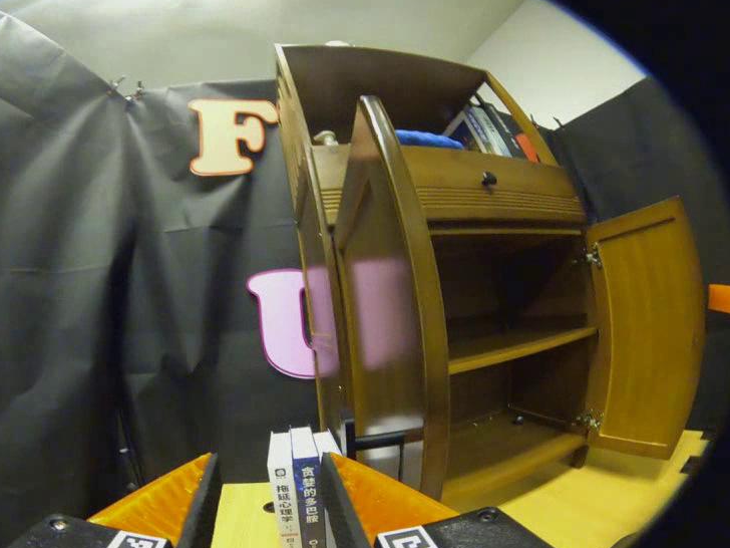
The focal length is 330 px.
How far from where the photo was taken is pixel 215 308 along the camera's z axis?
65.7cm

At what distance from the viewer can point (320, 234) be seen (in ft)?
1.385

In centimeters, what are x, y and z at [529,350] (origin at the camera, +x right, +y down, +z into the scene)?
(29.2, 13.1, 48.5)

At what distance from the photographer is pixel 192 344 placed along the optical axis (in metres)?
0.598

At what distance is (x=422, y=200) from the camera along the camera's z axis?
1.461 feet

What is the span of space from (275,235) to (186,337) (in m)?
0.347

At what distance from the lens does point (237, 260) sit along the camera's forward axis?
0.711m

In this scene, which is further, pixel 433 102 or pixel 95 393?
pixel 433 102

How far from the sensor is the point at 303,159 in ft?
1.525

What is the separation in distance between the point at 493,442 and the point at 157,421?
768 millimetres

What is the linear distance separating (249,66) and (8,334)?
3.629 ft

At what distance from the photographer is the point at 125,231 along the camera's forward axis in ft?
1.625

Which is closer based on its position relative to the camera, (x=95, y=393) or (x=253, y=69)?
(x=95, y=393)

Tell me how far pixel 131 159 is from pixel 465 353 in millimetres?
888

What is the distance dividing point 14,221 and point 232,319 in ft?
1.715

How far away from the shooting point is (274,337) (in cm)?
70.5

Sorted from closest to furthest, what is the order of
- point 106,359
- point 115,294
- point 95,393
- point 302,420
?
point 95,393
point 106,359
point 115,294
point 302,420

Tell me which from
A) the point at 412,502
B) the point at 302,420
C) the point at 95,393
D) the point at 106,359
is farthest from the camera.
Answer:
the point at 302,420

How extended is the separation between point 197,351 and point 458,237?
57.9 cm

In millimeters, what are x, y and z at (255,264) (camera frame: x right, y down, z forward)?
(-256, -28, 723)

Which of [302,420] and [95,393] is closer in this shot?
[95,393]

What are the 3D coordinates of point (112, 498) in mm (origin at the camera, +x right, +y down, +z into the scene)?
(-405, 451, 293)

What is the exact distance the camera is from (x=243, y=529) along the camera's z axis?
0.405 metres
